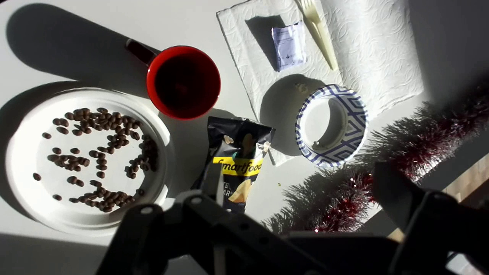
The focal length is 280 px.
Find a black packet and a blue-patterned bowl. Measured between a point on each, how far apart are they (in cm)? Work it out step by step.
Black packet: at (240, 138), depth ≈ 43.2 cm
Blue-patterned bowl: at (328, 155), depth ≈ 51.7 cm
Gap across the image ≈ 16.5 cm
Depth gap = 51.7 − 43.2 = 8.5 cm
Distance = √(gap across the image² + depth gap²) = √(16.5² + 8.5²) = 18.6 cm
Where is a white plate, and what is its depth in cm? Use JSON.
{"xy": [75, 219], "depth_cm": 41.0}
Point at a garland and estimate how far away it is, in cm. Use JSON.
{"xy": [416, 142], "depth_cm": 58.8}
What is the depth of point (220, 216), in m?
0.100
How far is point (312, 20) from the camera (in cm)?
47.4
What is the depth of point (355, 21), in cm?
49.9
